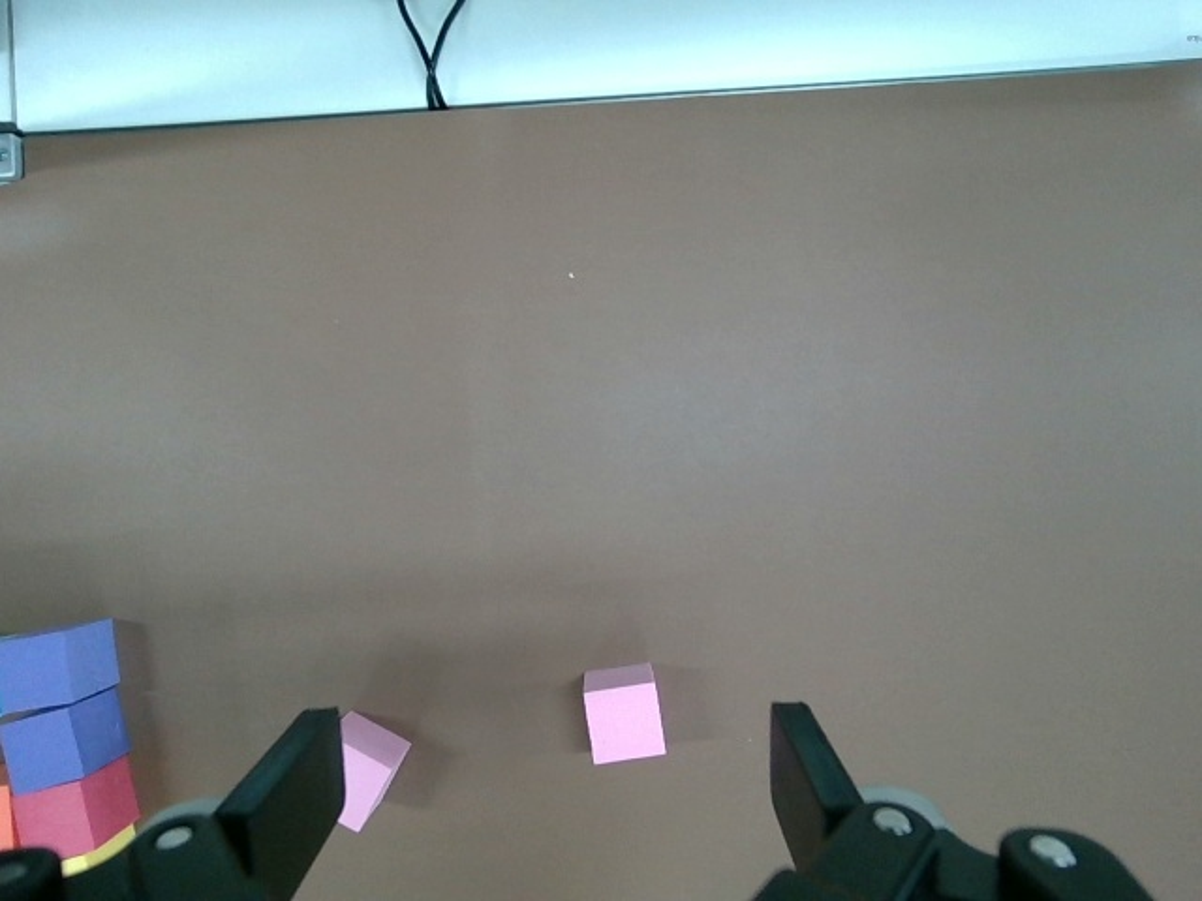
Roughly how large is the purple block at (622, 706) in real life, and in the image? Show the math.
True size ≈ 7.5 cm
Edge pixels: (617, 669), (630, 760)
Size in the image = √((630 - 617)² + (760 - 669)²) = 92 px
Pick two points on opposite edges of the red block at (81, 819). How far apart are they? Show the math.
True size ≈ 6.0 cm
Edge pixels: (68, 783), (93, 850)
Size in the image = √((93 - 68)² + (850 - 783)²) = 72 px
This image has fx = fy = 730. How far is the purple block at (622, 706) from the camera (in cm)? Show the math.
Distance from the camera = focal length × true size / size in the image = 730 × 7.5 / 92 = 59.5 cm
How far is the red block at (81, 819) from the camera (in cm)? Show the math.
Distance from the camera = focal length × true size / size in the image = 730 × 6.0 / 72 = 60.8 cm
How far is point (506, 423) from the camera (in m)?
0.664
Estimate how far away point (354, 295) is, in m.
0.670
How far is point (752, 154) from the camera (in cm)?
66.8
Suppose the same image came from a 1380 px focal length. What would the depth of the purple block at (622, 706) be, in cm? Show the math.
Distance from the camera = focal length × true size / size in the image = 1380 × 7.5 / 92 = 112.5 cm
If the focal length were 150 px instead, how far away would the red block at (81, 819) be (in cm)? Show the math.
Distance from the camera = focal length × true size / size in the image = 150 × 6.0 / 72 = 12.5 cm
